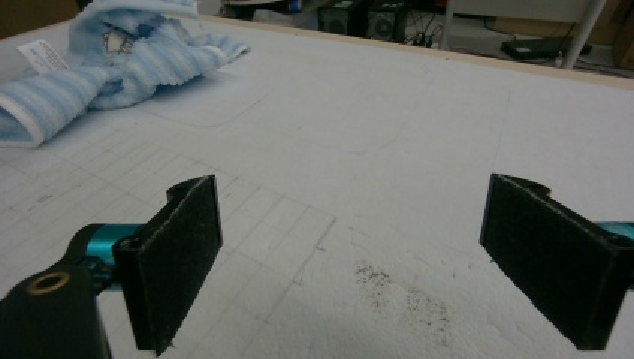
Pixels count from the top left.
(1) Farther one, the spot at (364, 268) or the spot at (136, 96)?
Solution: spot at (136, 96)
(2) Of the two, the spot at (516, 91) and the spot at (23, 174), which one is farther back?
Solution: spot at (516, 91)
(3) What is the depth separation between the spot at (364, 147) and the spot at (604, 69), the farther of the two (cm)? Just the number.
Solution: 140.8
(4) Camera distance of the spot at (600, 295) (cm)? Just the number.
Solution: 6.2
(5) Tell me the distance between the spot at (604, 69) and the spot at (23, 174). Give it in cm. Just the number.
Solution: 227.6
